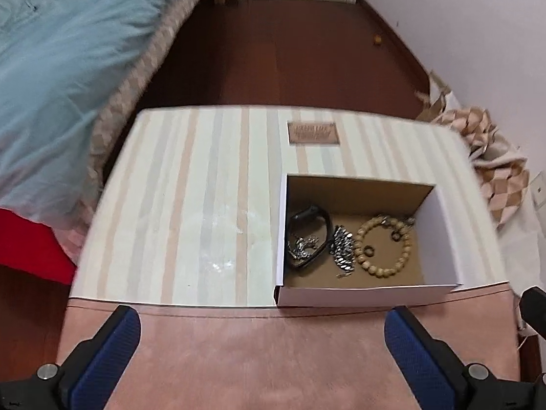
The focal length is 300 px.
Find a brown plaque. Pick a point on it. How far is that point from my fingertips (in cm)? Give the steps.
Where the fingertips would meet: pixel (260, 298), depth ≈ 13.1 cm
Brown plaque: pixel (313, 131), depth ≈ 43.5 cm
Ahead = object depth - fingertip depth = 43.5 - 13.1 = 30.4 cm
Right of the fingertips ≈ 8.0 cm
Down from the fingertips ≈ -16.9 cm
Straight-line distance = √(ahead² + right² + down²) = √(30.4² + 8.0² + (-16.9)²) = 35.7 cm
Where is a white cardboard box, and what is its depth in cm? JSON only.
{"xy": [361, 295], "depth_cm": 25.8}
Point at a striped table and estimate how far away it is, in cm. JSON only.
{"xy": [185, 206], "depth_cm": 37.2}
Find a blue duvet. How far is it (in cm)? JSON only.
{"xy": [28, 84], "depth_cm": 31.6}
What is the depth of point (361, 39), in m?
1.485
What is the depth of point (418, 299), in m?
0.272
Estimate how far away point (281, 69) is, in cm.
128.6
